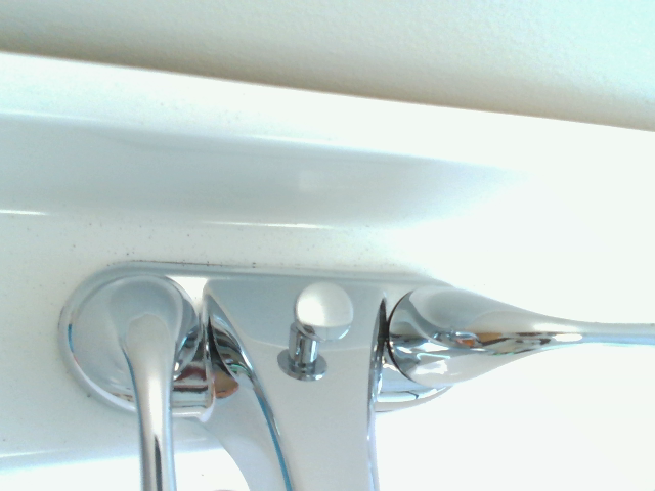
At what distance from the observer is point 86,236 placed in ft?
0.68

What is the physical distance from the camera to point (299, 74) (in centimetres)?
23.2

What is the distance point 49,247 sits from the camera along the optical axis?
0.20 meters

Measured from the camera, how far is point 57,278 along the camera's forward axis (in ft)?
0.66

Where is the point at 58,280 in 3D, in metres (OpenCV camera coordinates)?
(-0.087, 0.013, 0.201)

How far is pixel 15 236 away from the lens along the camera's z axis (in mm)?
198

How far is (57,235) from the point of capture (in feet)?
0.67

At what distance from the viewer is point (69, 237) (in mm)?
204

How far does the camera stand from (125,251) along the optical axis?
8.25 inches

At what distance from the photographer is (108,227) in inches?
8.20
